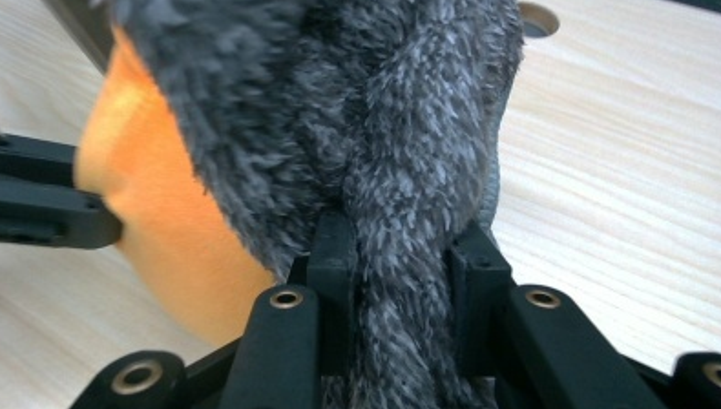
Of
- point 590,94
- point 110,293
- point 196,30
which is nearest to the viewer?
point 196,30

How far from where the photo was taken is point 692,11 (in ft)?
1.11

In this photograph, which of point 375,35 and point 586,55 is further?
point 586,55

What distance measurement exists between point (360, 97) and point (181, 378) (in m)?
0.07

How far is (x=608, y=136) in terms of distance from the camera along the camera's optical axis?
0.866ft

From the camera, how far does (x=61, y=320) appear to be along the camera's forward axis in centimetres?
19.6

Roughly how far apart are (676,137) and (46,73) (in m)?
0.45

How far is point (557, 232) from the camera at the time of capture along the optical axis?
0.23m

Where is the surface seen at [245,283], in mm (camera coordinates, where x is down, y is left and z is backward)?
(24, 34, -118)

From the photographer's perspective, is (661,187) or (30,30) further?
(30,30)

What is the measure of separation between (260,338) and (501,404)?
0.04m

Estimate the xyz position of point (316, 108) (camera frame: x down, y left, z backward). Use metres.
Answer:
(-0.021, 0.010, -0.087)

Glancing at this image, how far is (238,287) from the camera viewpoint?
4.72 inches

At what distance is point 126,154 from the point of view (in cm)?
12.1

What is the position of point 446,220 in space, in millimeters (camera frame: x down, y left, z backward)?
(3, -17, -80)

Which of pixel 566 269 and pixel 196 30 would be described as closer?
pixel 196 30

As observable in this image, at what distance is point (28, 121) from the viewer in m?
0.27

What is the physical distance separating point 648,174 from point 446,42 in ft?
0.75

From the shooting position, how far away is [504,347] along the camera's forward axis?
0.233 feet

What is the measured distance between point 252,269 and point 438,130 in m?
0.07

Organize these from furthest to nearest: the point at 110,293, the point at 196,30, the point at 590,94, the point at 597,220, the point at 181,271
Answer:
the point at 590,94 → the point at 597,220 → the point at 110,293 → the point at 181,271 → the point at 196,30

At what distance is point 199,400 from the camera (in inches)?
2.44
